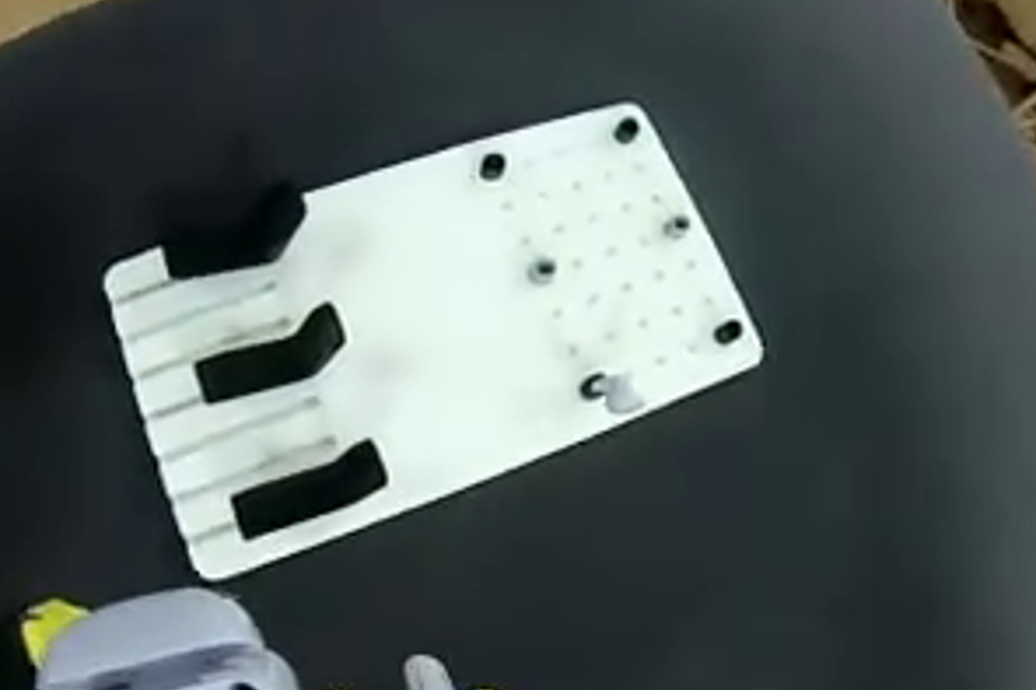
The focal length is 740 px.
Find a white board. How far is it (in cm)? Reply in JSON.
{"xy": [491, 299], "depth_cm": 34.5}
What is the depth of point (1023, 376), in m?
0.383
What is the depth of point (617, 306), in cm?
35.1
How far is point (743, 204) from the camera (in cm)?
37.4
